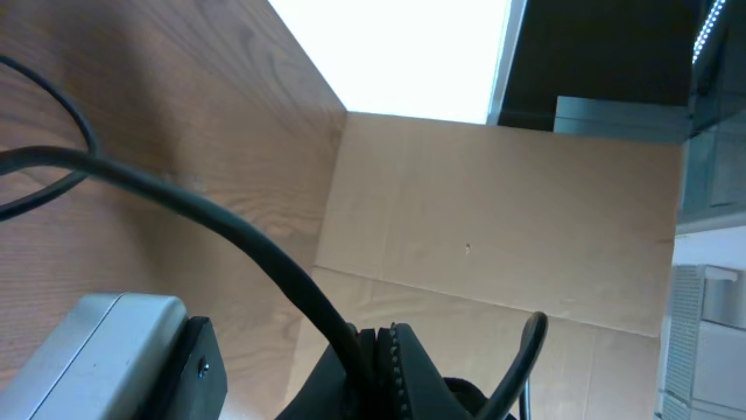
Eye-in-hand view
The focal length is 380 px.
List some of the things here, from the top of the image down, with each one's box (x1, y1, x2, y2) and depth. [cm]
1. brown cardboard sheet: [316, 113, 681, 337]; 82.2 cm
2. brown cardboard sheet: [286, 268, 659, 420]; 79.2 cm

